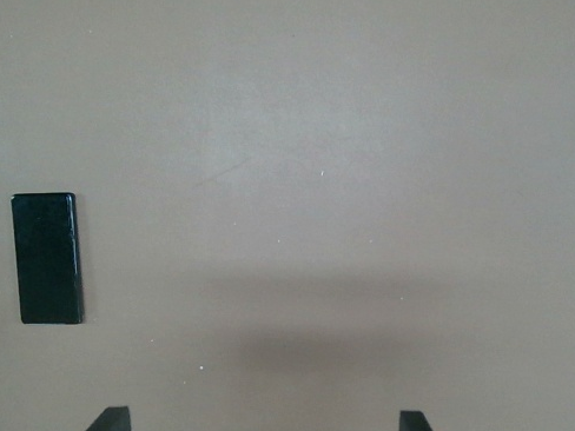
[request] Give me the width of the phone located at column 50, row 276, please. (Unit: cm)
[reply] ~7.6cm
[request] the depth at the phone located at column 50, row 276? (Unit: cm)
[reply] ~54.2cm
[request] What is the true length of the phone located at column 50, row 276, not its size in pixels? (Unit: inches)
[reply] ~6.1in
